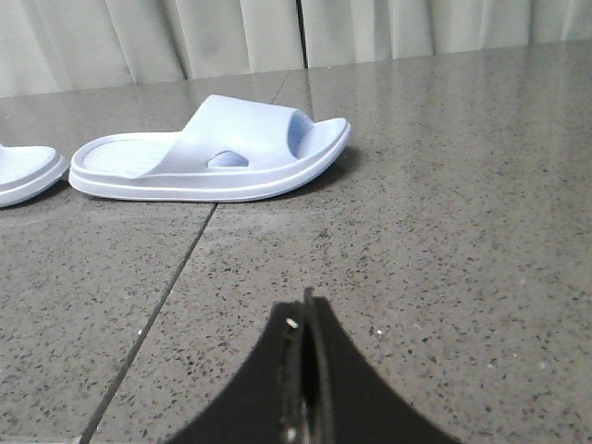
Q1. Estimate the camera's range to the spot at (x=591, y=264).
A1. The camera is separated from the spot at (x=591, y=264) by 0.232 m.

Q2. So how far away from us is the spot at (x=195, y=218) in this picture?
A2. Looking through the camera, the spot at (x=195, y=218) is about 0.329 m away.

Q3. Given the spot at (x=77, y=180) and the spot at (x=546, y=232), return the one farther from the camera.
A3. Comparing the spot at (x=77, y=180) with the spot at (x=546, y=232), the object at greater depth is the spot at (x=77, y=180).

